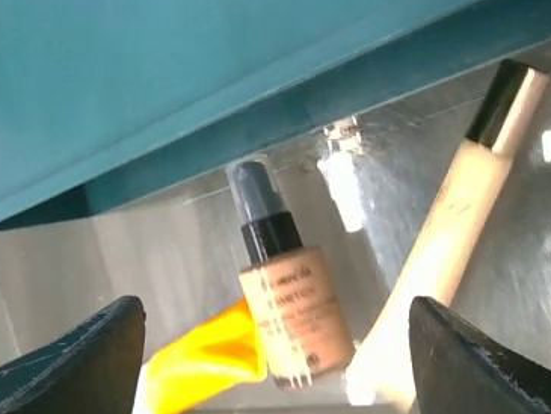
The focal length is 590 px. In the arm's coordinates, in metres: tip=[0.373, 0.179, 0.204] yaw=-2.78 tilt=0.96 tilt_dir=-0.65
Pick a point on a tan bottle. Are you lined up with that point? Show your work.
Tan bottle: at (286, 283)
Going straight down, the gripper lands at: (421, 263)
Gap right in the image ≈ -0.055 m
Gap up in the image ≈ -0.013 m
Image right, in the arm's axes = (cos(yaw), sin(yaw)) = (cos(-2.78), sin(-2.78)) = (-0.935, -0.354)
Image up, in the arm's axes = (-sin(yaw), cos(yaw)) = (0.354, -0.935)
Move = gap right × image right + gap up × image up = -0.055 × (-0.935, -0.354) + (-0.013) × (0.354, -0.935) = (0.047, 0.032) m
New position = tip + move = (0.373, 0.179) + (0.047, 0.032) = (0.420, 0.211) m
Length of the move = √(0.047² + 0.032²) = 0.057 m
Lined up (within 0.02 m)? 0.057 ≥ 0.02, so no
